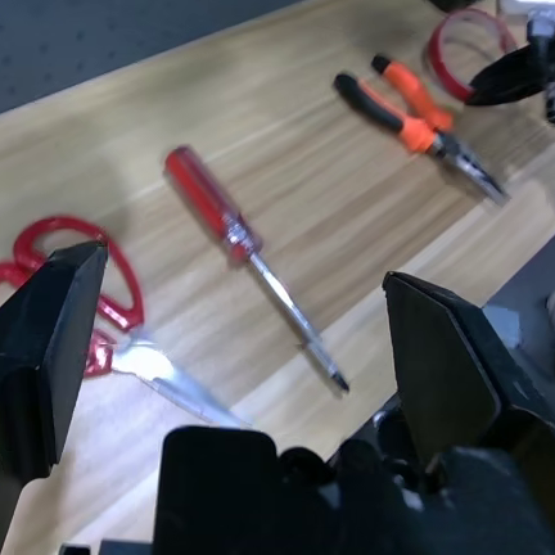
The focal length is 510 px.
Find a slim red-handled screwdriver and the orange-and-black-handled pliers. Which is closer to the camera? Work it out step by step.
Slim red-handled screwdriver: at (192, 179), depth ≈ 32.2 cm
Orange-and-black-handled pliers: at (427, 134), depth ≈ 37.4 cm
Compare the depths: 32.2 < 37.4
Closer to the camera: slim red-handled screwdriver
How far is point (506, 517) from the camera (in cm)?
5.8
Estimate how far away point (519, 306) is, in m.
1.001
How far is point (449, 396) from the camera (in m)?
0.093
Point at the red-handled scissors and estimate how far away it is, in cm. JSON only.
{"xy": [7, 273], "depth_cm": 28.3}
